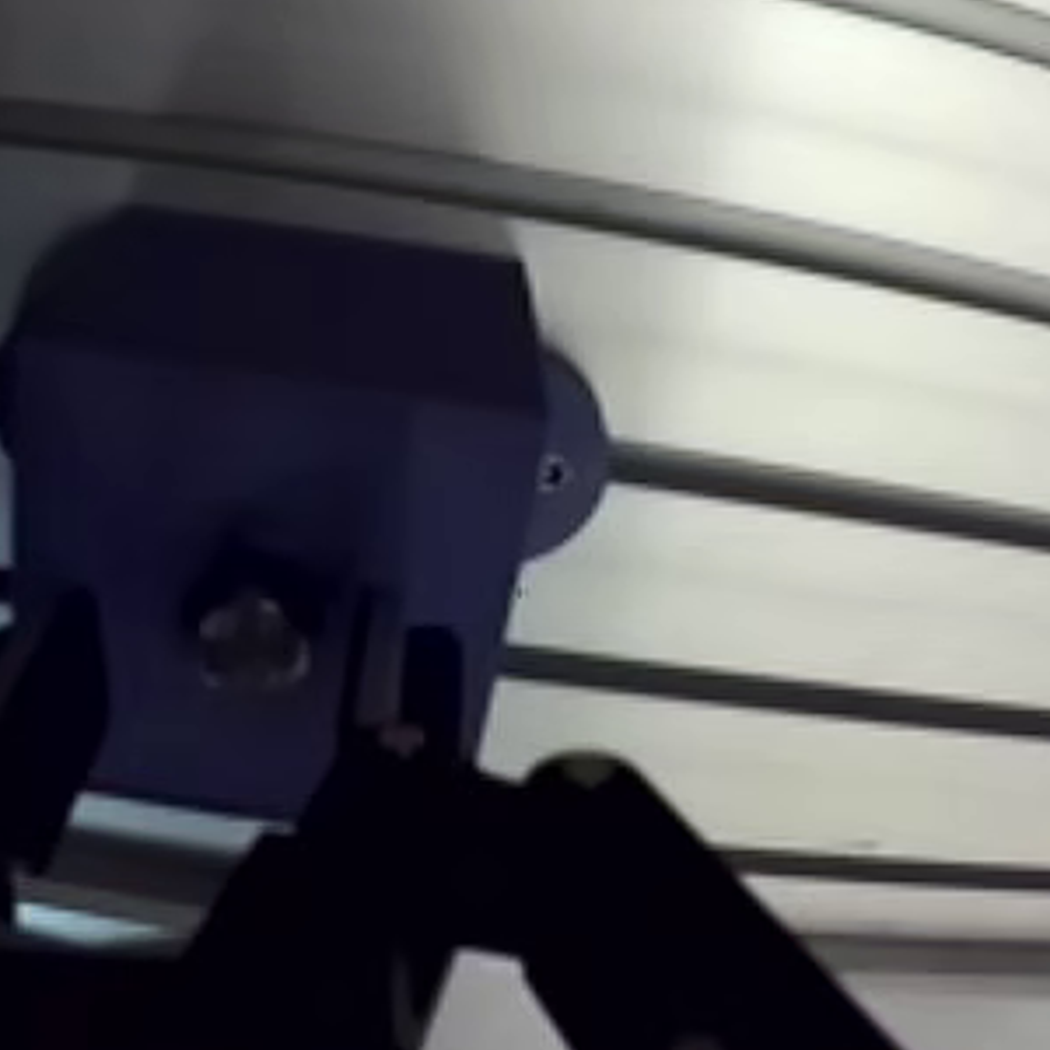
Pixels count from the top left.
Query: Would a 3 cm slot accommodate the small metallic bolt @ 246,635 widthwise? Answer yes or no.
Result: yes
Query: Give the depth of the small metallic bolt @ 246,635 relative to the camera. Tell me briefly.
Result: 18.6 cm from the camera.
